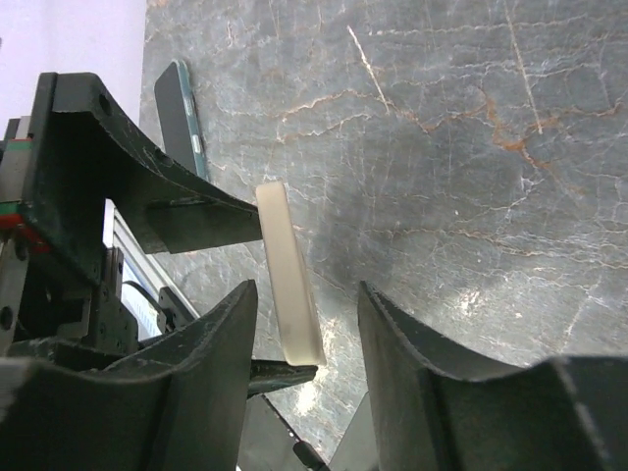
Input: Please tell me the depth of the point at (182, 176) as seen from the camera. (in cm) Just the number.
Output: 16.7
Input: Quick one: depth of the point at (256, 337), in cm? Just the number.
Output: 37.9
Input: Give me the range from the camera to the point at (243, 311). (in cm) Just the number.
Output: 11.5
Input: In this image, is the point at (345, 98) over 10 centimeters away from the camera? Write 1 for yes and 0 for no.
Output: 1
